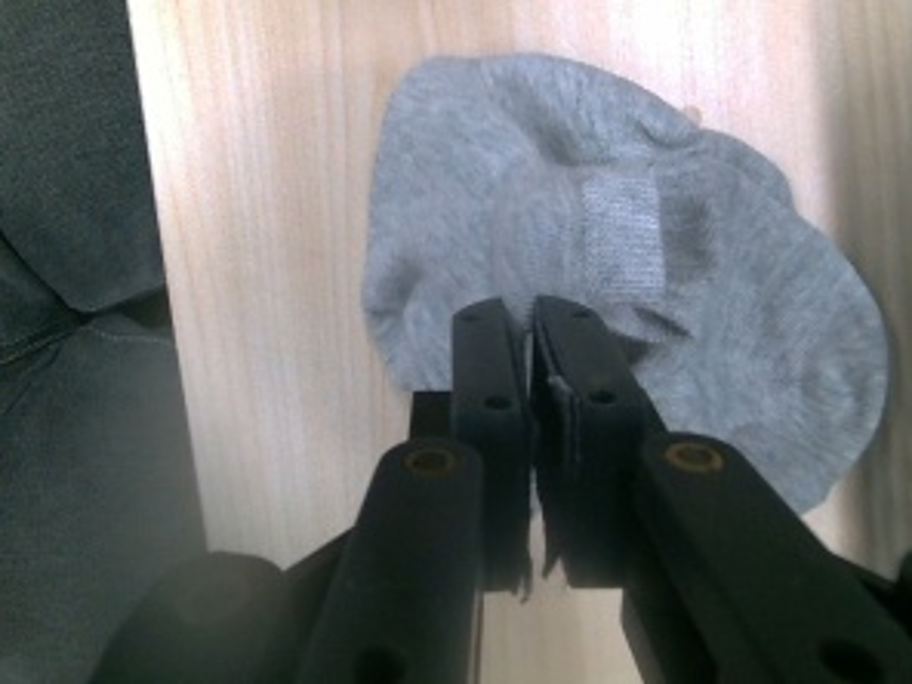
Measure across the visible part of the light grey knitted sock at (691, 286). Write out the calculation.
True size ≈ 12.6 cm
Endpoints: (372, 187), (884, 347)
Size in pixels = √((884 − 372)² + (347 − 187)²) = 536 px
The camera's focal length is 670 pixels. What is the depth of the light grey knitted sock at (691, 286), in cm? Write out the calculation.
Distance = focal length × true size ÷ size in pixels = 670 × 12.6 ÷ 536 = 15.8 cm
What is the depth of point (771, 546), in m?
0.056
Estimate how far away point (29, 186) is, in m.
0.286
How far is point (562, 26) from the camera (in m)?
0.175
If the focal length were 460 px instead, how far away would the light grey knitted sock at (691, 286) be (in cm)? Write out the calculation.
Distance = focal length × true size ÷ size in pixels = 460 × 12.6 ÷ 536 = 10.8 cm
